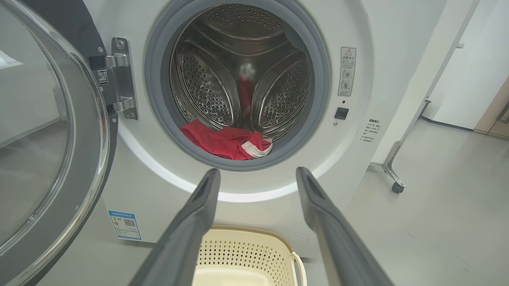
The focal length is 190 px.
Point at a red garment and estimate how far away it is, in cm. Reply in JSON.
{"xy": [225, 147], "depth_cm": 43.4}
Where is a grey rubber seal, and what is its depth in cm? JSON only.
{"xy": [183, 10], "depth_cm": 27.3}
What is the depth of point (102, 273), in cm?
39.6
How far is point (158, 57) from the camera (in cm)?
30.7
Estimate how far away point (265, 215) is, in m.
0.470
